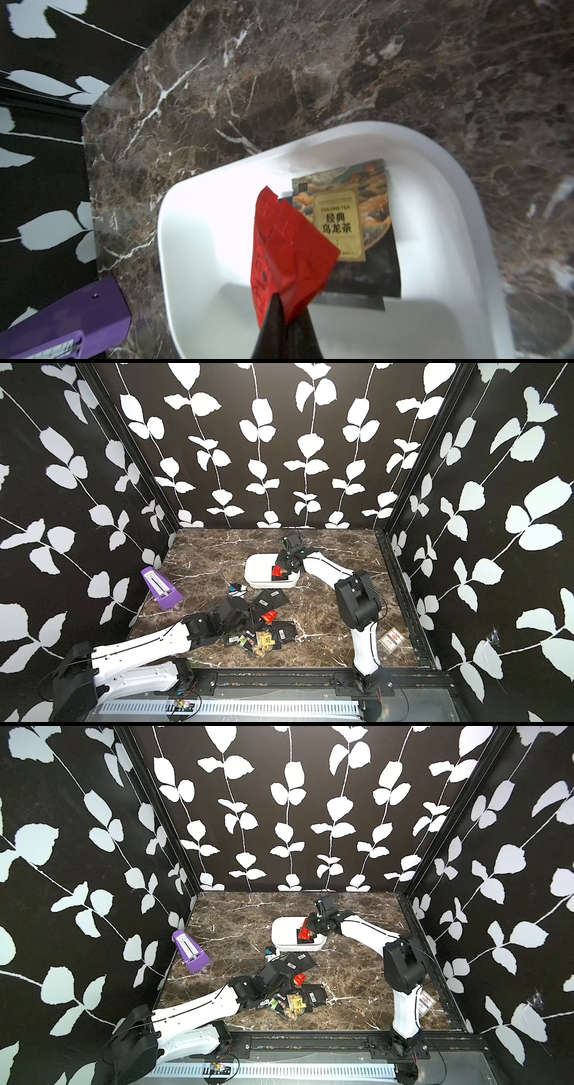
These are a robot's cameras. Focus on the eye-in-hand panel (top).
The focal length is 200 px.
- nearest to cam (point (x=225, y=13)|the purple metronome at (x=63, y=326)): point (x=225, y=13)
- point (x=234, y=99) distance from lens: 23 cm
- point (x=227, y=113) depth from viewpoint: 24 cm
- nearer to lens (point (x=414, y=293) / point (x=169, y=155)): point (x=414, y=293)
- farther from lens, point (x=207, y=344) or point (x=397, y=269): point (x=207, y=344)
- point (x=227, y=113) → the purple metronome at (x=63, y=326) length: 43 cm
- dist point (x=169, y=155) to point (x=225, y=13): 19 cm
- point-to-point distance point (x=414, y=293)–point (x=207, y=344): 19 cm
